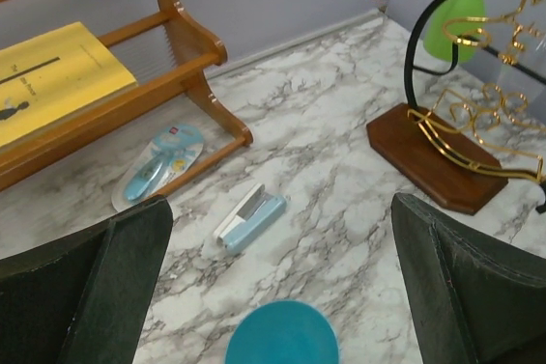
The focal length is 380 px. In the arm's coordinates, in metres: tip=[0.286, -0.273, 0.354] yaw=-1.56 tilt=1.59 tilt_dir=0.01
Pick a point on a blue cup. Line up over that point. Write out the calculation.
Blue cup: at (286, 343)
Spot straight below the gripper: (281, 359)
Gap right in the image ≈ 0.004 m
Gap up in the image ≈ 0.007 m
Image right, in the arm's axes = (cos(yaw), sin(yaw)) = (cos(-1.56), sin(-1.56)) = (0.011, -1.000)
Image up, in the arm's axes = (-sin(yaw), cos(yaw)) = (1.000, 0.011)
Move = gap right * image right + gap up * image up = 0.004 * (0.011, -1.000) + 0.007 * (1.000, 0.011) = (0.007, -0.004) m
Target = tip + move = (0.286, -0.273) + (0.007, -0.004) = (0.293, -0.277) m
Distance to move = sqrt(0.007^2 + (-0.004)^2) = 0.008 m
Lined up before the move (within 0.02 m)? 0.008 < 0.02, so yes
